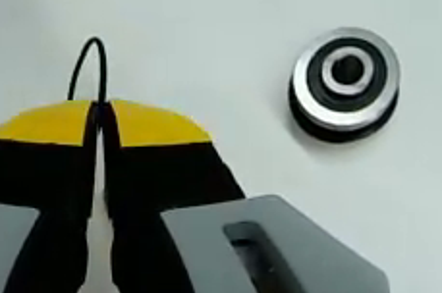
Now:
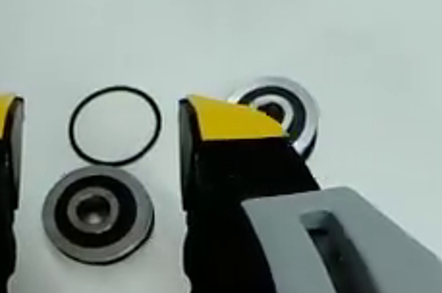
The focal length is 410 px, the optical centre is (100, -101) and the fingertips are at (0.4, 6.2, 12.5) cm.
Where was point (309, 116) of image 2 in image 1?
[390, 70]
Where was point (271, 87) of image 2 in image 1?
[347, 39]
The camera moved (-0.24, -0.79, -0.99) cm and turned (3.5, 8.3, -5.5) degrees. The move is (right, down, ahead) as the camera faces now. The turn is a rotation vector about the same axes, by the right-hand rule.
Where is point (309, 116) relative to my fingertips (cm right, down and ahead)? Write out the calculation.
Match in image 1: (390, 70)
Lens distortion: too large to triangulate
Depth by eye ≈ 13.2 cm
Right of the camera ≈ 8.4 cm
Down from the camera ≈ 8.7 cm
Offset = (right, down, depth) − fingertips = (8.4, 8.7, 13.2) − (0.4, 6.2, 12.5) = (8.0, 2.5, 0.7) cm
Between the fingers? no
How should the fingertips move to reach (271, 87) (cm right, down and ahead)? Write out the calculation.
Match in image 1: (347, 39)
Lens distortion: too large to triangulate
Depth by eye ≈ 14.9 cm
Right of the camera ≈ 7.2 cm
Down from the camera ≈ 7.9 cm
Offset = (right, down, depth) − fingertips = (7.2, 7.9, 14.9) − (0.4, 6.2, 12.5) = (6.8, 1.7, 2.4) cm
Between the fingers? no
